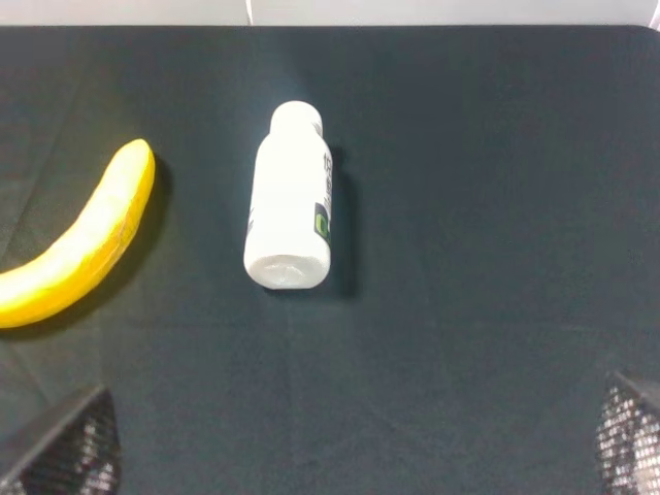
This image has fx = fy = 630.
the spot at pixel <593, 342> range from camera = 42.4 cm
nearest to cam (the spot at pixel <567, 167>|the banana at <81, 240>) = the banana at <81, 240>
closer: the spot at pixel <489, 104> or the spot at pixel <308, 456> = the spot at pixel <308, 456>
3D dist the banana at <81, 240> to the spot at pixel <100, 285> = 3.5 cm
